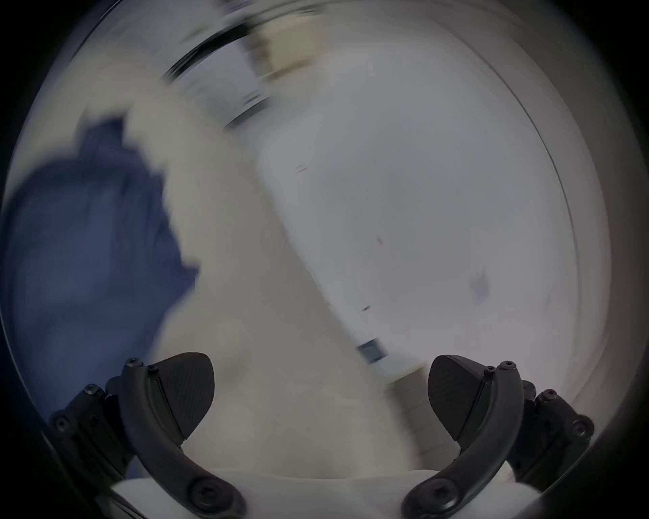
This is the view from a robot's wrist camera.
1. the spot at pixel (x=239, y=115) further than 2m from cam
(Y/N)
N
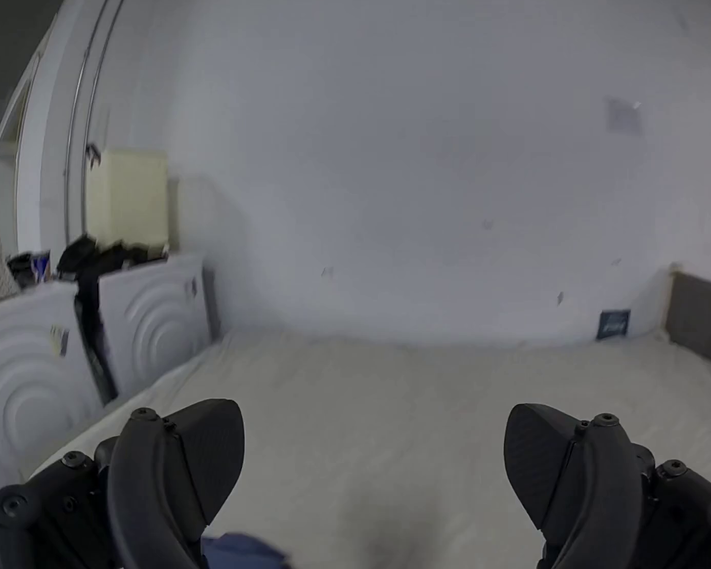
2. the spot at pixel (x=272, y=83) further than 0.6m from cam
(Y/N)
Y
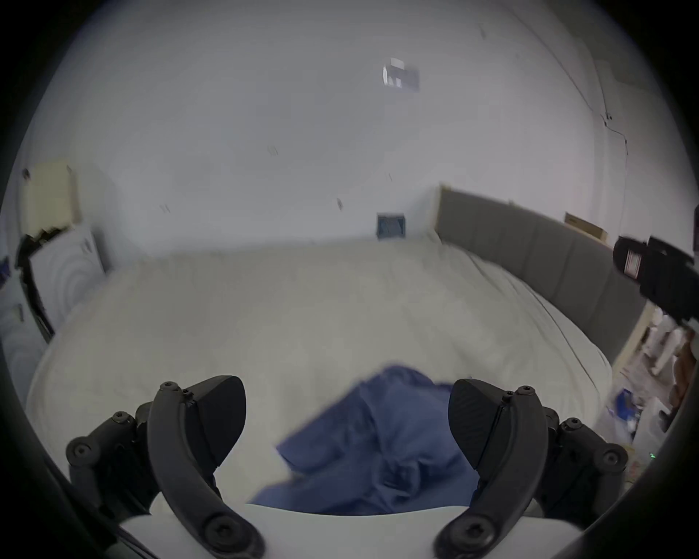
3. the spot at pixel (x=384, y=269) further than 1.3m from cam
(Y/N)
N
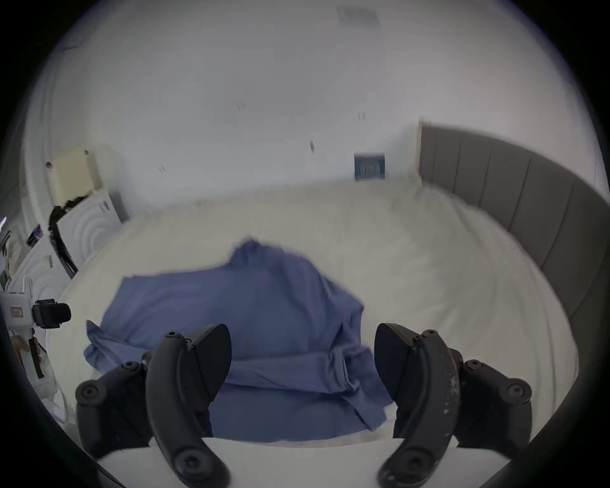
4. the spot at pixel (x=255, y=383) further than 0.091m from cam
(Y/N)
Y
